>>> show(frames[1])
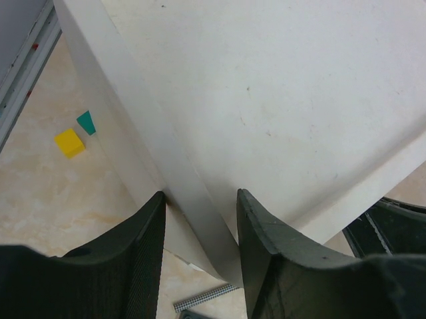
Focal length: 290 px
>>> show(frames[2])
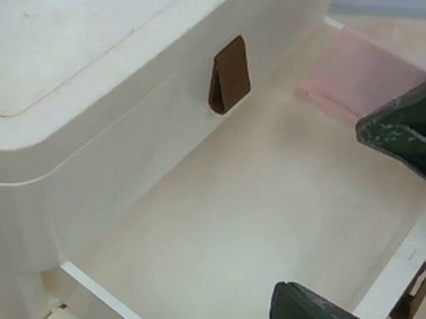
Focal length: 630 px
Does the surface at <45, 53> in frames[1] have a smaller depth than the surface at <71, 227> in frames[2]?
no
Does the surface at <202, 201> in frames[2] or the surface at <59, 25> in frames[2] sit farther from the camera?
surface at <202, 201> in frames[2]
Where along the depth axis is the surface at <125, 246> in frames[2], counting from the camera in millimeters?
386
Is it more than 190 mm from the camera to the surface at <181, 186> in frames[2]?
yes
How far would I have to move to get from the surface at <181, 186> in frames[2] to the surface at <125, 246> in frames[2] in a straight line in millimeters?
59
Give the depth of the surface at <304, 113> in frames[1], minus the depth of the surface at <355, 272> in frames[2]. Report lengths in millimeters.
-215
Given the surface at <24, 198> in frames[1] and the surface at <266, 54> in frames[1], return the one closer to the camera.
surface at <266, 54> in frames[1]
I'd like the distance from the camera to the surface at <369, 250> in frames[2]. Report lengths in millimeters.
404
